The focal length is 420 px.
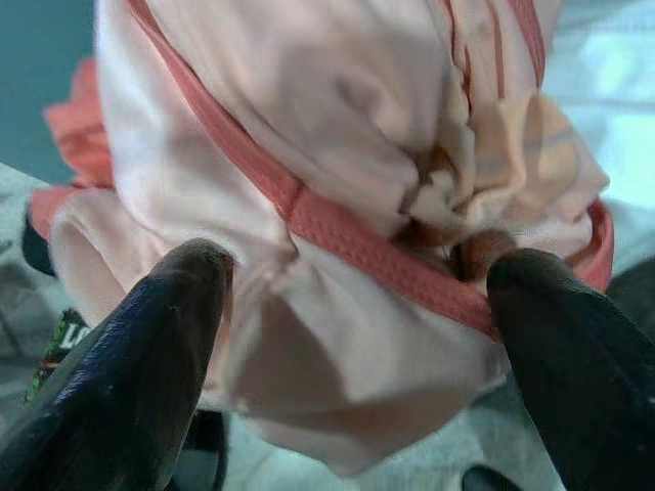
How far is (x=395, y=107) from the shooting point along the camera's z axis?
0.322 ft

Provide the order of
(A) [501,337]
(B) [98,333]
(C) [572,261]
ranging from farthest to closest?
1. (C) [572,261]
2. (A) [501,337]
3. (B) [98,333]

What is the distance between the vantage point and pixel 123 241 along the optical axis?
0.374ft

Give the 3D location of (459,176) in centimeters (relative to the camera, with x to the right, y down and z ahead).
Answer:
(3.1, -1.7, 10.2)

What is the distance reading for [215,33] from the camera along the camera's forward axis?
9.6 centimetres

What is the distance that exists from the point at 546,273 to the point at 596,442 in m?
0.032

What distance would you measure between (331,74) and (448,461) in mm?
633

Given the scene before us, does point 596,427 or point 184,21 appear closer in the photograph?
point 596,427

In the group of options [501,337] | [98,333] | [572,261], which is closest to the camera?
[98,333]

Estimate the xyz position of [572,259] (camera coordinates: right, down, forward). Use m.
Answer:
(0.069, 0.004, 0.118)

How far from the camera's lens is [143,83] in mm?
108

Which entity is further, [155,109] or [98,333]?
[155,109]

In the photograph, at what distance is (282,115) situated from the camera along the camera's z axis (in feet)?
0.316

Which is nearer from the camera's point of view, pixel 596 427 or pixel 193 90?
pixel 596 427

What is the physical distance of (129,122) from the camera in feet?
0.367

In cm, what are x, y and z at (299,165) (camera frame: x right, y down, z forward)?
(-0.8, -1.9, 9.8)

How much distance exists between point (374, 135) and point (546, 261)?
4.7cm

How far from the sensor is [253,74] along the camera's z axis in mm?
96

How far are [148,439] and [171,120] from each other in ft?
0.253

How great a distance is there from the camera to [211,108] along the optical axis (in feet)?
0.330

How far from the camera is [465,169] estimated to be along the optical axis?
10.1 centimetres

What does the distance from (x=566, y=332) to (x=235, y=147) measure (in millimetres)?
80

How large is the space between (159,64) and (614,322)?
0.116m
